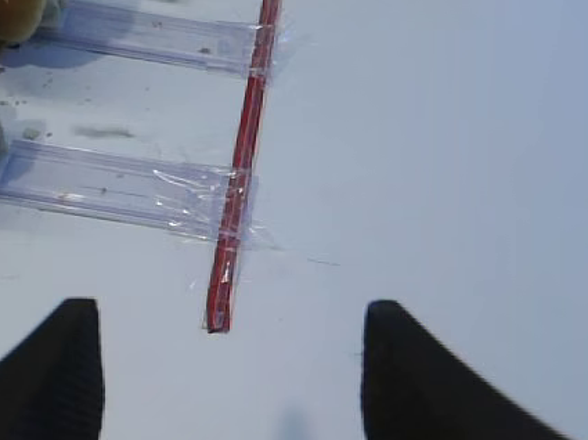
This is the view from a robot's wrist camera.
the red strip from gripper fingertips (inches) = 7.3
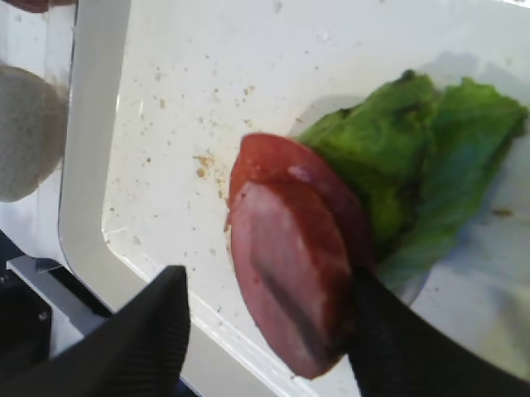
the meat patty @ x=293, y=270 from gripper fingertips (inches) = 0.6
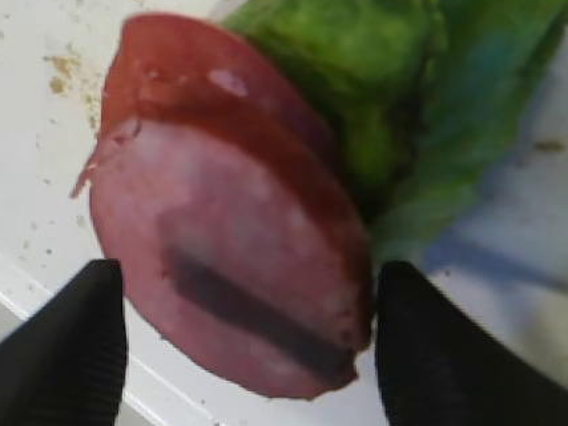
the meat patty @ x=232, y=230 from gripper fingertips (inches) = 0.7
